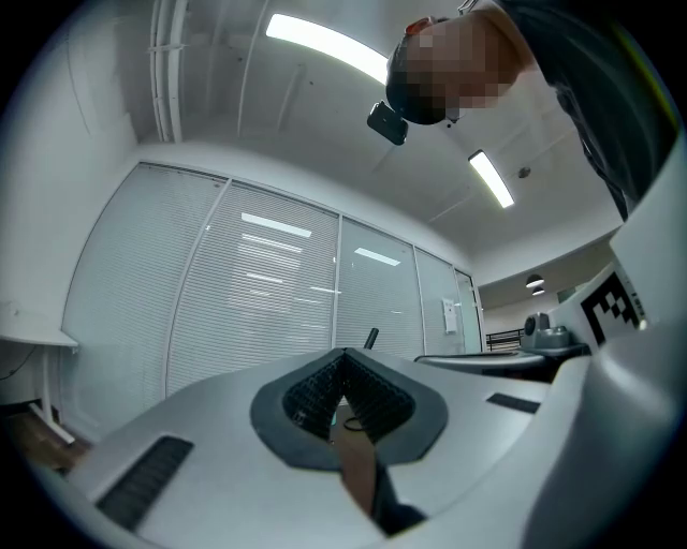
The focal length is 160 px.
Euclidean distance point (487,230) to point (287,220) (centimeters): 390
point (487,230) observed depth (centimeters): 277
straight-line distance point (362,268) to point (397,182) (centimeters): 183
